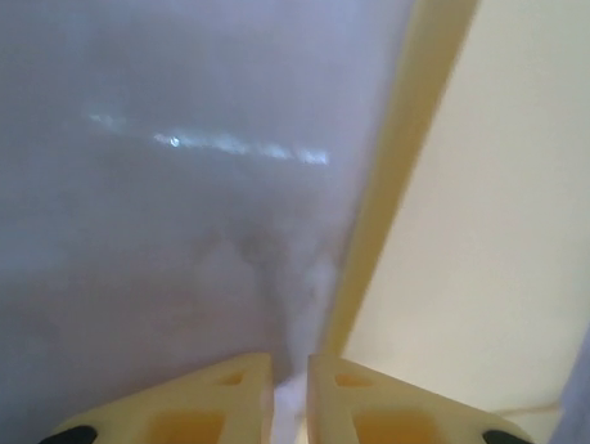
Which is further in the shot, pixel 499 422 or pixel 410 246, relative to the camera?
pixel 410 246

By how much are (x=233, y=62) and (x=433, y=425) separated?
5.9cm

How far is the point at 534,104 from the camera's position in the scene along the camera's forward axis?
119mm

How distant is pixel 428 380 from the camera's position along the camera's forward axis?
0.120m

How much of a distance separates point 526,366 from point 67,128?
0.460 feet

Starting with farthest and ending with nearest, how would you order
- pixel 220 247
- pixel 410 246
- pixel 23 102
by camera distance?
pixel 410 246, pixel 220 247, pixel 23 102

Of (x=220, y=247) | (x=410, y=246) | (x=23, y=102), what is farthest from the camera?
(x=410, y=246)

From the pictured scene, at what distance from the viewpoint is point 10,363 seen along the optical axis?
0.070 m

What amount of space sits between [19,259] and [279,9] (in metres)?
0.053

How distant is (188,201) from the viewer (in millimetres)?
78

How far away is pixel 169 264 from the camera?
0.079m

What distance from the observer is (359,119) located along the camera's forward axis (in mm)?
92

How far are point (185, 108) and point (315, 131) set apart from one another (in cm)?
2.4

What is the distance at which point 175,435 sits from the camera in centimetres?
7.4

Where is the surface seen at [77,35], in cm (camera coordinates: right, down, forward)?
(-2.8, -2.4, 6.3)

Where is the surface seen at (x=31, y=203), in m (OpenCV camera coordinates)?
(-0.035, -0.002, 0.066)

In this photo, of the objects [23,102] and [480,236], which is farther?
[480,236]

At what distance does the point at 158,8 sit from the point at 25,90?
0.068 ft

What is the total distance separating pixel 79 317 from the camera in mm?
74

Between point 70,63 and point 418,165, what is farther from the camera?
point 418,165

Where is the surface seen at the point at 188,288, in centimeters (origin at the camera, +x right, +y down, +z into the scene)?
(-1.7, 1.1, 8.3)

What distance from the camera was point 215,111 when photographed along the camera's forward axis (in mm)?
77

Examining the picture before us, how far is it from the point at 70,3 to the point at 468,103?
0.079 m
